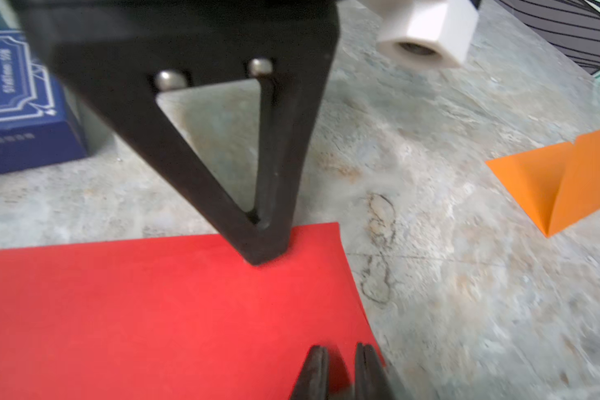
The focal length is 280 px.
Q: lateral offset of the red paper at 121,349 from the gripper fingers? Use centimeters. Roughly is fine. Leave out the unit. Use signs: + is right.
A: -7
